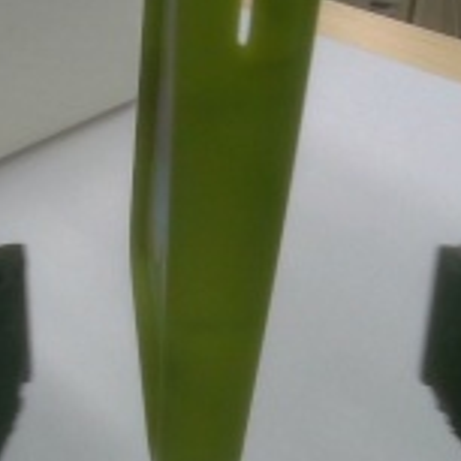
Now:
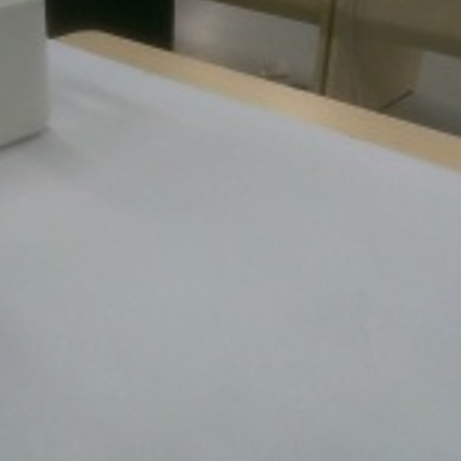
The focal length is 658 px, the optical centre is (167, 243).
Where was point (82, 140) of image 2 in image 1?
hidden
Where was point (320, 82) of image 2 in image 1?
[409, 4]
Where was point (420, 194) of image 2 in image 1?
out of view
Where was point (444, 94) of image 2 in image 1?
out of view
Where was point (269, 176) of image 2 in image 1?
[434, 168]
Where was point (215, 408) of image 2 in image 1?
out of view
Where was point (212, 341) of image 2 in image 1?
[399, 439]
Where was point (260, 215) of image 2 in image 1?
[432, 230]
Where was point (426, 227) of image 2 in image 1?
out of view
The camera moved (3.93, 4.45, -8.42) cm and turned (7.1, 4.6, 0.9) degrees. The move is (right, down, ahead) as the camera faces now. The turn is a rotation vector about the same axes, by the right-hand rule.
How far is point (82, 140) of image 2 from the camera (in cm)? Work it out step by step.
Same point in image 1: hidden, so can't triangulate
Depth ≈ 45.8 cm
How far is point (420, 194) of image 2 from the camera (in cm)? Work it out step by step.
Same point in image 1: out of view, so can't triangulate
Depth ≈ 39.3 cm
